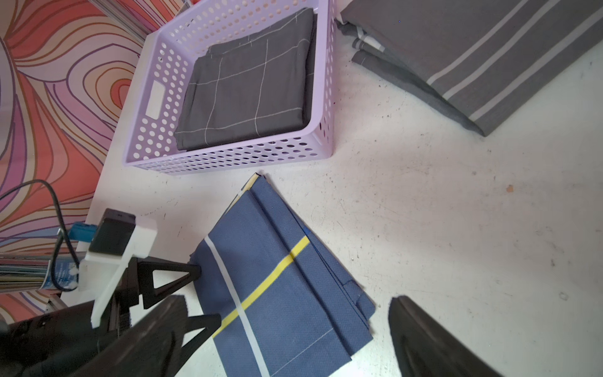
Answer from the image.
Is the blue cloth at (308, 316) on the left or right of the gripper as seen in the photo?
right
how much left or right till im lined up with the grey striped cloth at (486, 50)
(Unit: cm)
18.2 centimeters to the right
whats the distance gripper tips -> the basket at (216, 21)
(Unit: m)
0.432 meters
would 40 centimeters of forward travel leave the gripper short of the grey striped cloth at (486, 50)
nope
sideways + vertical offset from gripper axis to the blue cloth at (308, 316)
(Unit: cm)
1.6 centimeters to the right; 12.5 centimeters down
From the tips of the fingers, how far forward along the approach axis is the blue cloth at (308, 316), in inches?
3.2 inches
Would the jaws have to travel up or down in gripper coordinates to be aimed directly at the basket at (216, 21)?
up
